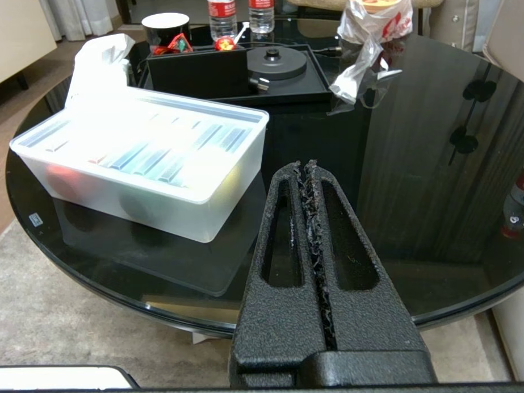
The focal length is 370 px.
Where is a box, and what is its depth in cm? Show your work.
Location: (146, 155)
Edges: (15, 138), (251, 180)
Size in the image = sqrt((251 - 15)**2 + (180 - 138)**2) = 240 px
Physical size ~ 28.5 cm
Depth = focal length * physical size / size in the image = 370 * 28.5 / 240 = 43.9 cm
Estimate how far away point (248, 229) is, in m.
0.423
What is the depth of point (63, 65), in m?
1.855
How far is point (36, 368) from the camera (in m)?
0.491
